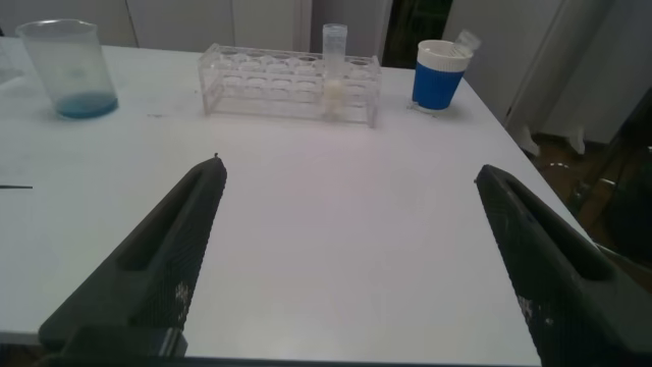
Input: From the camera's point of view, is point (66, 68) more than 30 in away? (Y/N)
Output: N.
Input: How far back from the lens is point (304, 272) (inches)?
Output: It's 10.5 in away.
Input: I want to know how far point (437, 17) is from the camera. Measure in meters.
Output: 2.300 m, roughly.
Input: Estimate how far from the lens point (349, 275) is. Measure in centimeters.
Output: The depth is 26.9 cm.
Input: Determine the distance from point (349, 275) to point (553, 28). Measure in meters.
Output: They're about 1.532 m apart.
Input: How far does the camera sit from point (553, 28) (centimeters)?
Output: Estimated at 129.8 cm.
